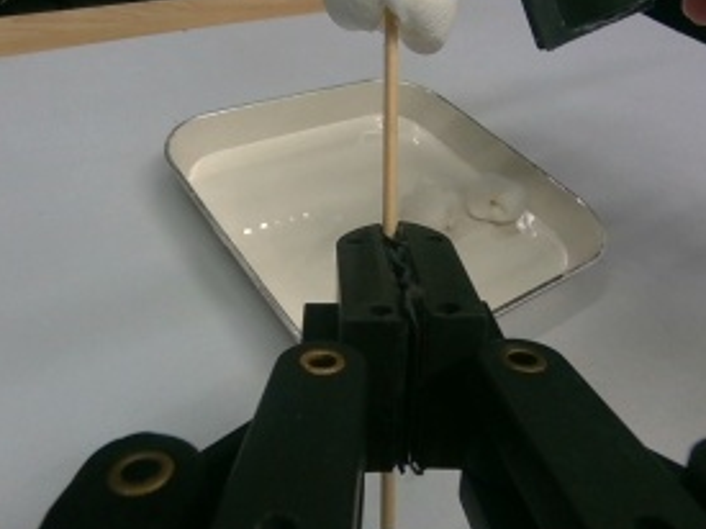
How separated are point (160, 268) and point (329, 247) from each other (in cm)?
6.7

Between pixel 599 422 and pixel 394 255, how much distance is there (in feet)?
0.146

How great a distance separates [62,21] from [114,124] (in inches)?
6.55

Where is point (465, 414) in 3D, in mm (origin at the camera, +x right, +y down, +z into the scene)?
(16, 21, 80)

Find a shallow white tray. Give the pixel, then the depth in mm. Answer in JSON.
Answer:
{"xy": [229, 139], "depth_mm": 261}

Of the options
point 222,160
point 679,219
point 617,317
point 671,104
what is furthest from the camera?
point 671,104

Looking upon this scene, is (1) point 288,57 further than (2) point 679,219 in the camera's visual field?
Yes

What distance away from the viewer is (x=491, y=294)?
22.5 cm

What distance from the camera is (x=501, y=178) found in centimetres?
27.2

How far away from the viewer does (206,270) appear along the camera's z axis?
21.1 centimetres

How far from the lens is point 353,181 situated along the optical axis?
0.261 metres

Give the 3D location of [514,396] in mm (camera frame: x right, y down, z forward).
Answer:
(19, 15, 66)

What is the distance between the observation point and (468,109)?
33.1 centimetres

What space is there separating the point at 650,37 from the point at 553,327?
0.368 m

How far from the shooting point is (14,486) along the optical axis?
0.482 feet

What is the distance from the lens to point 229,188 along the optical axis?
0.798 feet

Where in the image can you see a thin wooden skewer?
(388, 127)

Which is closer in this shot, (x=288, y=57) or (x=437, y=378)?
(x=437, y=378)

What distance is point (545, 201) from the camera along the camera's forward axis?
25.8cm
